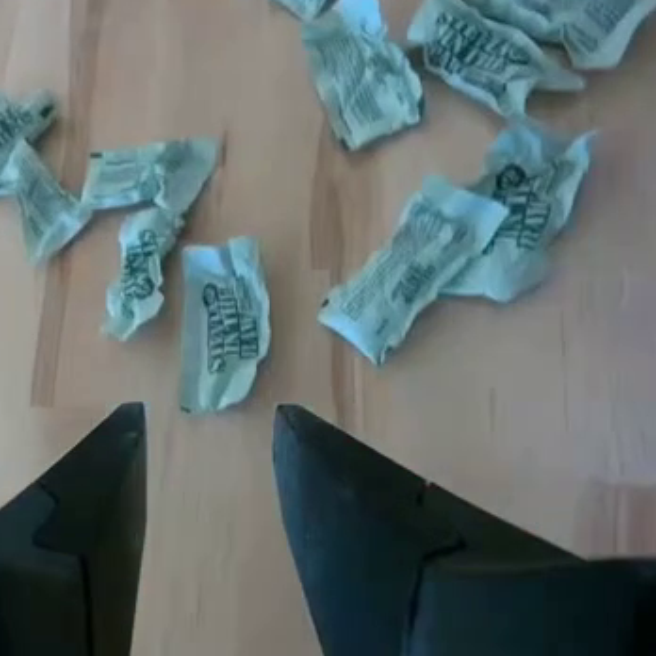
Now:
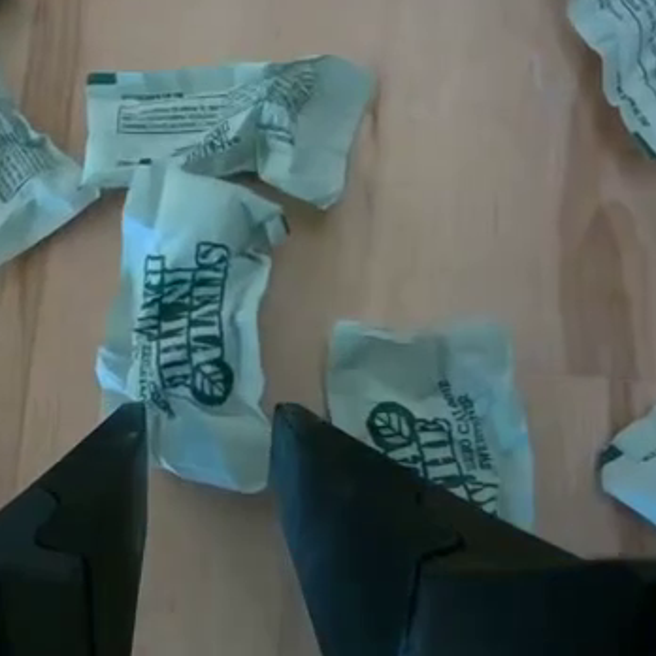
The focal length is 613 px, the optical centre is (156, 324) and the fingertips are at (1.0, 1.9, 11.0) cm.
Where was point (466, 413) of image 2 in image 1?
[241, 283]
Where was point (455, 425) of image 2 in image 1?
[235, 289]
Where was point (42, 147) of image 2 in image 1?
[66, 198]
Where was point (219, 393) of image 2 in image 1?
[146, 292]
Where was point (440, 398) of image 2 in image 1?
[230, 278]
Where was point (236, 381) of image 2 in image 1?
[154, 285]
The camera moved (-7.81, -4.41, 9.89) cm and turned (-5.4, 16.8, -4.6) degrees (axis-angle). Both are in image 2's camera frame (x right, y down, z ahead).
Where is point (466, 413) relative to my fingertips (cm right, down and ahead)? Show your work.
Match in image 1: (241, 283)
Lens distortion: small
With the camera's turn undone = (241, 283) rotated by (5.4, -16.8, 4.6) degrees = (65, 224)
Parallax in x = 65 - 466 = -401 px
Pixels from centre = 65 - 156 = -91 px
Depth = (focal length × move right - pixels from centre × move ahead) / parallax = (613 × (-7.81) - (-91) × 9.89) / (-401) = (-4787.53 - (-899.99)) / (-401) = -3887.54 / (-401) = 9.7 cm
Right of the camera = (x - centre x) × depth / focal length = (466 - 156) × 9.7 / 613 = 4.9 cm
Down from the camera = (y - centre y) × depth / focal length = (413 - 324) × 9.7 / 613 = 1.4 cm
From the fingertips = (right, down, depth) - fingertips = (4.9, 1.4, 9.7) - (1.0, 1.9, 11.0) = (3.9, -0.5, -1.3) cm
Would closing now pinch that exact spot? maybe
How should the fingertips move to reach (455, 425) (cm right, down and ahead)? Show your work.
Match in image 1: (235, 289)
Lens distortion: small
With the camera's turn undone = (235, 289) rotated by (5.4, -16.8, 4.6) degrees = (59, 229)
Parallax in x = 59 - 455 = -396 px
Pixels from centre = 59 - 156 = -97 px
Depth = (focal length × move right - pixels from centre × move ahead) / parallax = (613 × (-7.81) - (-97) × 9.89) / (-396) = (-4787.53 - (-959.33)) / (-396) = -3828.2 / (-396) = 9.7 cm
Right of the camera = (x - centre x) × depth / focal length = (455 - 156) × 9.7 / 613 = 4.7 cm
Down from the camera = (y - centre y) × depth / focal length = (425 - 324) × 9.7 / 613 = 1.6 cm
From the fingertips = (right, down, depth) - fingertips = (4.7, 1.6, 9.7) - (1.0, 1.9, 11.0) = (3.7, -0.3, -1.3) cm
Would closing now pinch that exact spot? maybe
